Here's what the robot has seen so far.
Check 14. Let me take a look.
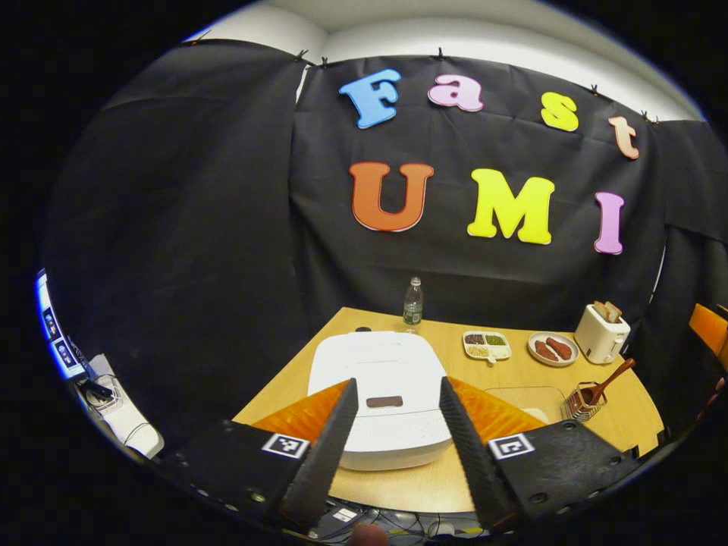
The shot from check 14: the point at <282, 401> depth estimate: 43.1 centimetres
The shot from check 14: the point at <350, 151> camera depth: 81.0 centimetres
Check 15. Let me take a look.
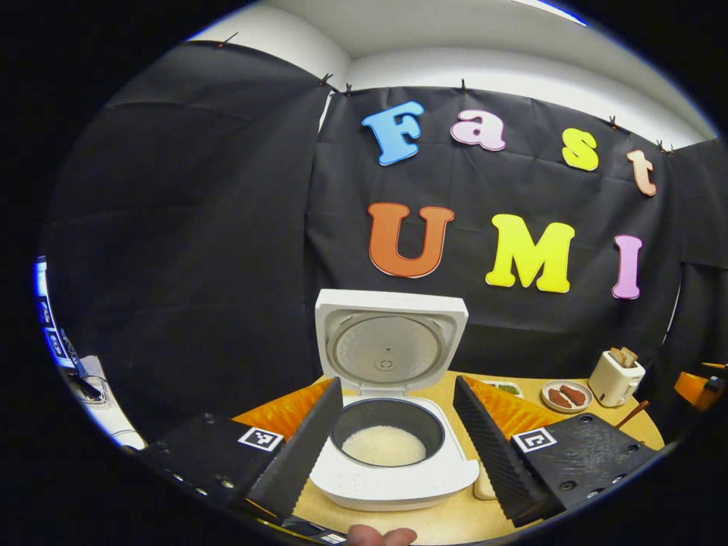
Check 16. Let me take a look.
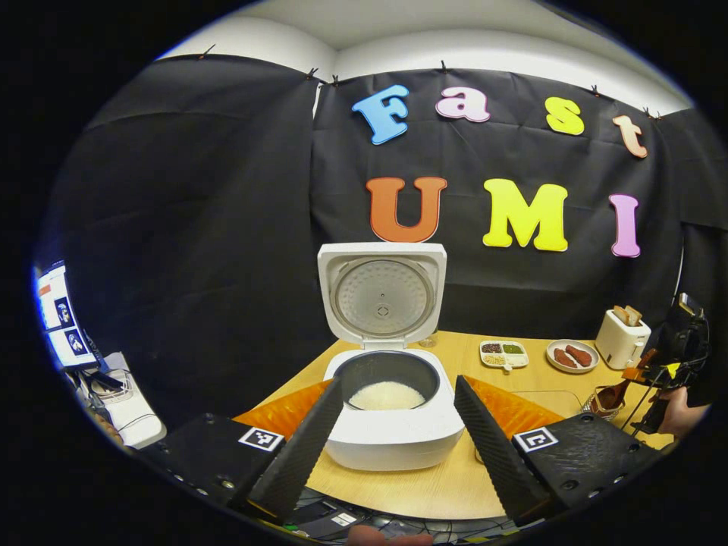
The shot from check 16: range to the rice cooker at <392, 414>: 26.3 centimetres
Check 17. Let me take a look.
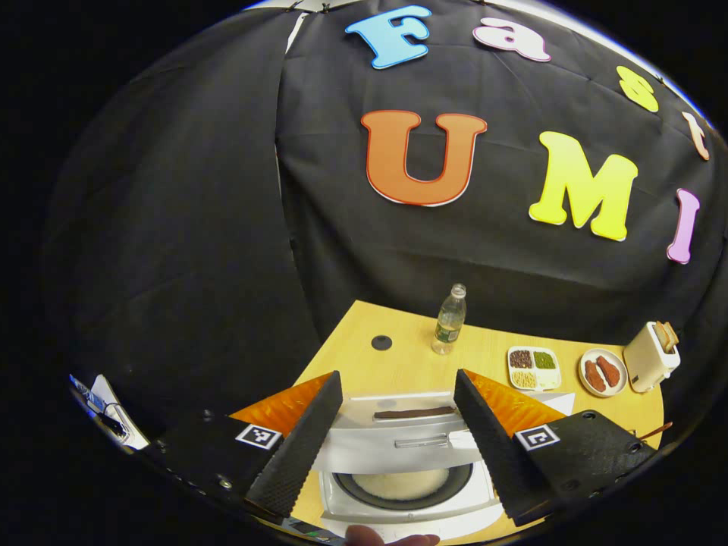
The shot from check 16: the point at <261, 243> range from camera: 81.9 centimetres
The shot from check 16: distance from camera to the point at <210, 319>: 69.0 centimetres
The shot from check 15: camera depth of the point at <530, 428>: 6.3 centimetres
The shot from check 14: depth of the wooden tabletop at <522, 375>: 46.5 centimetres
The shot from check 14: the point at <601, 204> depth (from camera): 52.0 centimetres
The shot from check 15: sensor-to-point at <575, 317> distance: 60.1 centimetres
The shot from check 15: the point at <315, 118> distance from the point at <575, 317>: 135.6 centimetres
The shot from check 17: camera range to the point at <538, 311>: 58.3 centimetres
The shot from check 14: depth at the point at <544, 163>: 60.3 centimetres
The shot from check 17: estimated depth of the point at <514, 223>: 50.0 centimetres
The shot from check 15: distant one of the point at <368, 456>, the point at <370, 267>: The point at <370, 267>
